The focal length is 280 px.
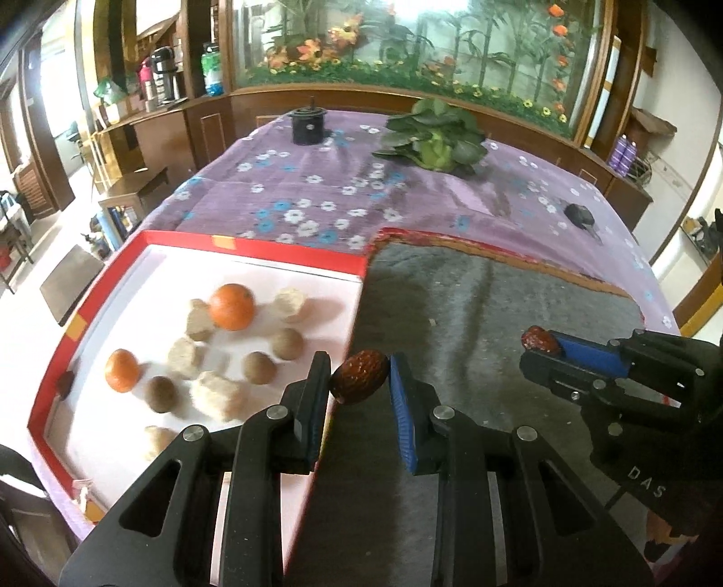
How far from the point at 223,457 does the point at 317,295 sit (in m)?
0.163

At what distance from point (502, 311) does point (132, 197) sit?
1.376 m

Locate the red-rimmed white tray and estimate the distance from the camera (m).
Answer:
(289,253), 0.225 m

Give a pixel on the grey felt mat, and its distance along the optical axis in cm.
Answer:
(497, 316), 22.3 cm

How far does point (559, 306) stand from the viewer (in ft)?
0.769

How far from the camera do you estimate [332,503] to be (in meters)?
0.127

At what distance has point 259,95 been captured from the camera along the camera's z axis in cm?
100.9

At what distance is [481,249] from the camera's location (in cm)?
26.8

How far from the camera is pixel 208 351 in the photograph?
180 mm

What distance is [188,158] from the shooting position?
3.707 feet

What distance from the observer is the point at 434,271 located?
9.80 inches

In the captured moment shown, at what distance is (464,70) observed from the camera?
2.958 feet

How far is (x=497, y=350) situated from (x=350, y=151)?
37.9 cm

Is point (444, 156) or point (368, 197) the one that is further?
point (444, 156)

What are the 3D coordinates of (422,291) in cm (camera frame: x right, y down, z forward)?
(5.5, -0.3, 23.3)

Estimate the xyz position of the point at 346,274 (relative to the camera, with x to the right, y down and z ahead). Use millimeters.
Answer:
(-10, -17, 228)

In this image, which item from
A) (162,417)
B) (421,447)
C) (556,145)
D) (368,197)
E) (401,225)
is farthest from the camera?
(556,145)

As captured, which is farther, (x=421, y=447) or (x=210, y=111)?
(x=210, y=111)

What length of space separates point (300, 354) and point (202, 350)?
3.03 inches
